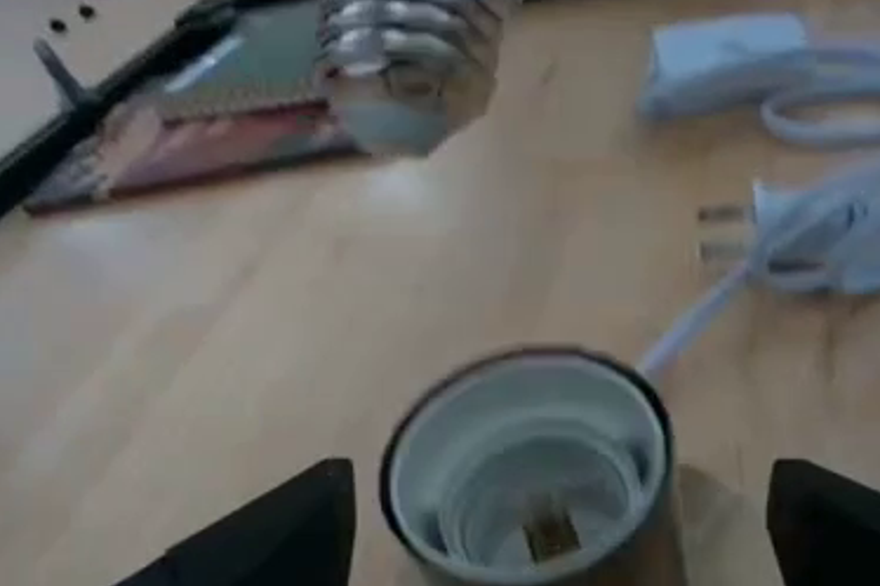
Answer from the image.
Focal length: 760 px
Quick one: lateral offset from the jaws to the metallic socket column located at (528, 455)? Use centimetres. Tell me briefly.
Estimate: 0.4 cm to the left.
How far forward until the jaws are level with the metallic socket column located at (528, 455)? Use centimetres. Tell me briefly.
1.0 cm ahead.
